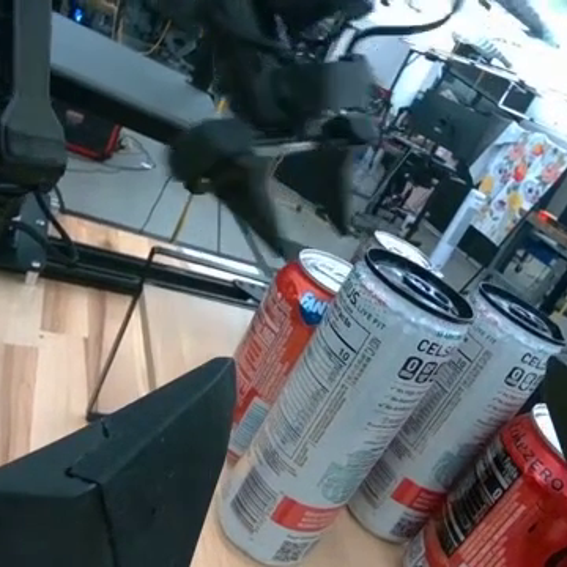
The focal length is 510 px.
Q: Estimate the left/right move needed to align the gripper with the red can at (309, 281). (in cm) Number only. Use signs: + is right.
A: -3.0
Q: how far till the fingertips are even with the silver can at (392, 329)
(in cm) Number only.
A: 8.7
Q: how far in front of the tool tip is the red can at (309, 281), along the approach
(in cm) Number only.
A: 15.1
